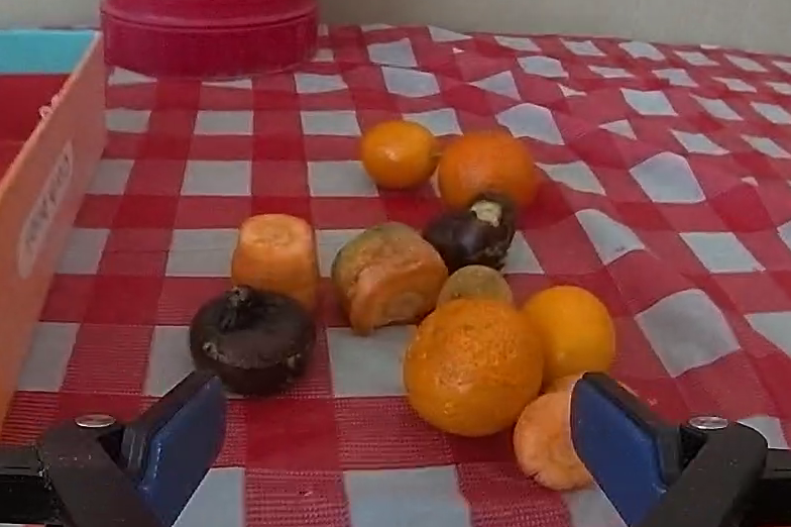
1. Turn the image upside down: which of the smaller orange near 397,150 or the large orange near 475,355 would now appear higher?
the large orange
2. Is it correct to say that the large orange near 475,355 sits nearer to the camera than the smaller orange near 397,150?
yes
